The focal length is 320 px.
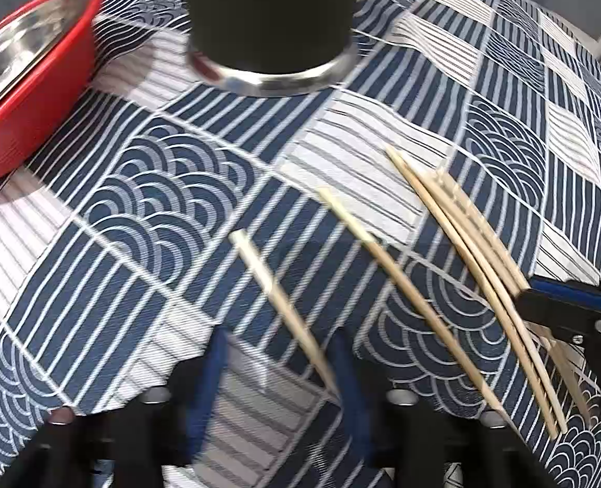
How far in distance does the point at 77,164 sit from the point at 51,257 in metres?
0.057

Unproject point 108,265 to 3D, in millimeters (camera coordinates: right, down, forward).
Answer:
(-89, 9, 130)

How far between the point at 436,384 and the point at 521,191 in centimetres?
13.0

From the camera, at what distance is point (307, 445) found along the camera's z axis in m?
0.113

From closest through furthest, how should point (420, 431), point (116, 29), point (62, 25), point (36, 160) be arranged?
point (420, 431)
point (62, 25)
point (36, 160)
point (116, 29)

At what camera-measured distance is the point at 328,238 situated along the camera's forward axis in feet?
0.470

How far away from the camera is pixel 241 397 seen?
118 millimetres

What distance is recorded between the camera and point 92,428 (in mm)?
62

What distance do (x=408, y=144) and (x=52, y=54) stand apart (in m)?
0.193

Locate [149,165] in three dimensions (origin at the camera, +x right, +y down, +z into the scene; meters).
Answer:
(-0.077, -0.041, 0.148)

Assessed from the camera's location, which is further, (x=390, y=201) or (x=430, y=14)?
(x=430, y=14)

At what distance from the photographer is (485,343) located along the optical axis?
0.436 feet

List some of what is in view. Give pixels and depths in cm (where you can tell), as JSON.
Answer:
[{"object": "red bowl", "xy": [12, 85]}, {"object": "blue-and-white patterned tablecloth", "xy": [153, 189], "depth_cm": 14.4}]

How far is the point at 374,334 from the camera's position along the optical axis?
0.131m

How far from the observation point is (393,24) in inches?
8.28

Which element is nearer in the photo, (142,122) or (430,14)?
(142,122)

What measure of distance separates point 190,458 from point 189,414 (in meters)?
0.012

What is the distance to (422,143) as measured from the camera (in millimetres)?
168
